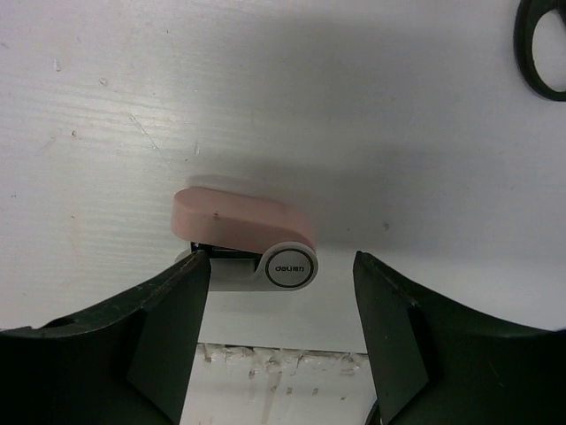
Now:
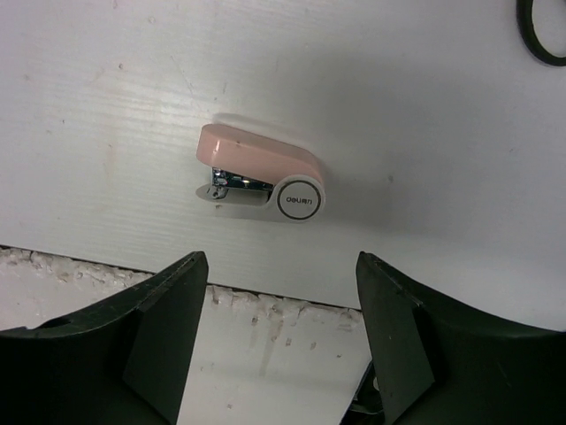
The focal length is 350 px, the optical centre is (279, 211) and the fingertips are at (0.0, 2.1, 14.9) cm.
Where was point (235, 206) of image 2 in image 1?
[219, 277]
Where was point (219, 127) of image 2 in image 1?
[194, 194]
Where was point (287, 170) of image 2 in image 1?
[274, 238]
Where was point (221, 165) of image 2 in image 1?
[199, 239]
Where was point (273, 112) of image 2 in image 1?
[253, 168]
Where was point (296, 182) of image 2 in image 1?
[285, 251]
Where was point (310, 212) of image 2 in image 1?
[303, 279]
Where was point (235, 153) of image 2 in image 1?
[214, 225]
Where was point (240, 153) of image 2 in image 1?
[219, 224]
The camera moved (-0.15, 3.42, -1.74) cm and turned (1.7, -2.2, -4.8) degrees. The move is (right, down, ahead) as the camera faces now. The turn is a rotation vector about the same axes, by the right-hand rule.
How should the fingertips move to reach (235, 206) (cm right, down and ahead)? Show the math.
Match in image 1: (219, 277)
Lens distortion: small
Corrected for the turn = (219, 277) rotated by (-1.7, 2.2, 4.8) degrees = (227, 283)
Shift in y = 283 − 206 = 77 px
Pixels from centre = 283 − 211 = 72 px
Depth = (focal length × move down − pixels from centre × move ahead) / shift = (350 × 3.42 − 72 × (-1.74)) / 77 = (1197 − (-125.28)) / 77 = 1322.28 / 77 = 17.2 cm
Right of the camera = (x − centre x) × depth / focal length = (235 − 279) × 17.2 / 350 = -2.2 cm
Down from the camera = (y − centre y) × depth / focal length = (206 − 211) × 17.2 / 350 = -0.2 cm
Offset = (right, down, depth) − fingertips = (-2.2, -0.2, 17.2) − (0.0, 2.1, 14.9) = (-2.2, -2.3, 2.3) cm
Between the fingers? no
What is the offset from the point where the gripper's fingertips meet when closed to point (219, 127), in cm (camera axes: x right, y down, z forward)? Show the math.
Match in image 1: (194, 194)
Lens distortion: small
Corrected for the turn = (194, 194) rotated by (-1.7, 2.2, 4.8) degrees = (209, 198)
Shift in y = 198 − 127 = 71 px
Pixels from centre = 198 − 211 = -13 px
Depth = (focal length × move down − pixels from centre × move ahead) / shift = (350 × 3.42 − (-13) × (-1.74)) / 71 = (1197 − 22.62) / 71 = 1174.38 / 71 = 16.5 cm
Right of the camera = (x − centre x) × depth / focal length = (219 − 279) × 16.5 / 350 = -2.8 cm
Down from the camera = (y − centre y) × depth / focal length = (127 − 211) × 16.5 / 350 = -4.0 cm
Offset = (right, down, depth) − fingertips = (-2.8, -4.0, 16.5) − (0.0, 2.1, 14.9) = (-2.8, -6.1, 1.6) cm
Between the fingers? no
